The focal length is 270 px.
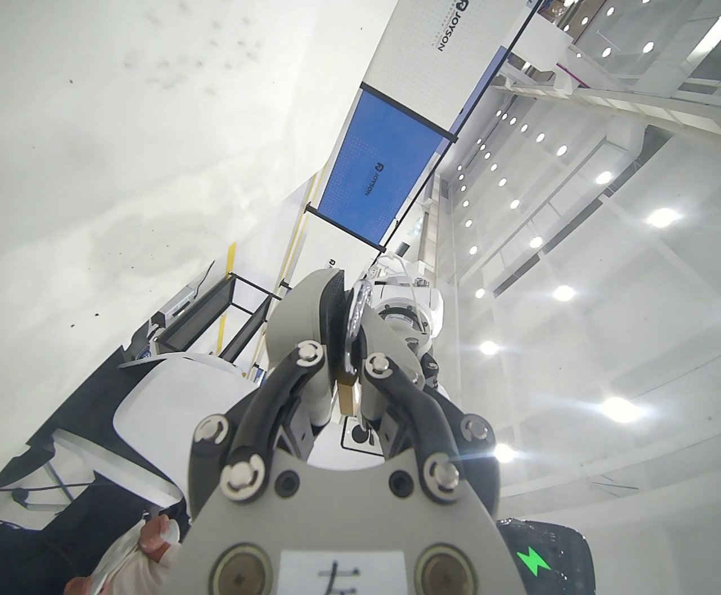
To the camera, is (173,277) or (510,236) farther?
(510,236)

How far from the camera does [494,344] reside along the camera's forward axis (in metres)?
9.063

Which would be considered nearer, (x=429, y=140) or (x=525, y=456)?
(x=429, y=140)

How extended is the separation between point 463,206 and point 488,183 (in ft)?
4.305

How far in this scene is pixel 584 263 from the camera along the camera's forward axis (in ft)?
25.599

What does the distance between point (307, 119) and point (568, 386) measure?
9625 millimetres

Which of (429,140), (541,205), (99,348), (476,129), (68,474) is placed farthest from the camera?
(476,129)

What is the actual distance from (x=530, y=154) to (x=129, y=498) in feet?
44.695

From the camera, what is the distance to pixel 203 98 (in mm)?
179

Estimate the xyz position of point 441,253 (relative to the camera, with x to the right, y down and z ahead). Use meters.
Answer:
(3.914, -1.925, 11.581)

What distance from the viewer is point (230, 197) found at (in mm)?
302

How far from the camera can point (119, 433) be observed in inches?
14.84

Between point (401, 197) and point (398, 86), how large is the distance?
1081 mm

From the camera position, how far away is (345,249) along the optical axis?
3938 millimetres

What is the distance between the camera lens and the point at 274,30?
202 mm

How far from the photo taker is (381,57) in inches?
94.74

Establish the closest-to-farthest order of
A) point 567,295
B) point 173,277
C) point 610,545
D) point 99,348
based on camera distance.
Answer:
point 99,348 → point 173,277 → point 610,545 → point 567,295

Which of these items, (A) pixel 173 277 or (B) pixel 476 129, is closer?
(A) pixel 173 277

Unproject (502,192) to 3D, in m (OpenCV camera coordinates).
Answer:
(6.067, -4.244, 10.567)

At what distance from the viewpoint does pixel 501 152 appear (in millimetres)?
11141

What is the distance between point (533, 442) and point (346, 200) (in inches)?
335.39

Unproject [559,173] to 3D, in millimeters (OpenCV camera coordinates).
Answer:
(7256, -4337, 8969)

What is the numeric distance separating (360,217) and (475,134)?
1154.4 cm
